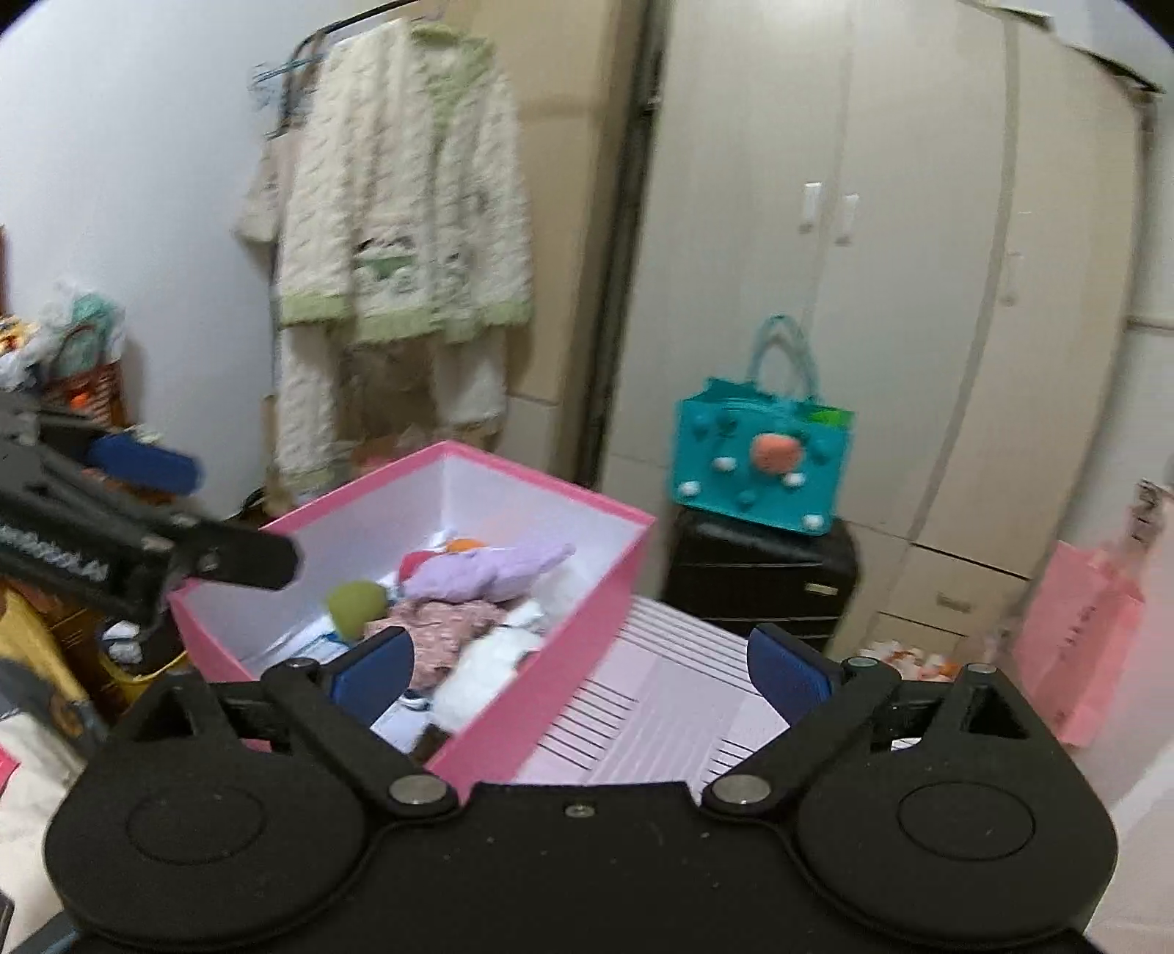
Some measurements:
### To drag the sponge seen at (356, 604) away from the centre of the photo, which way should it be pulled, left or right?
left

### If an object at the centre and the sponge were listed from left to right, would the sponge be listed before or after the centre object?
before

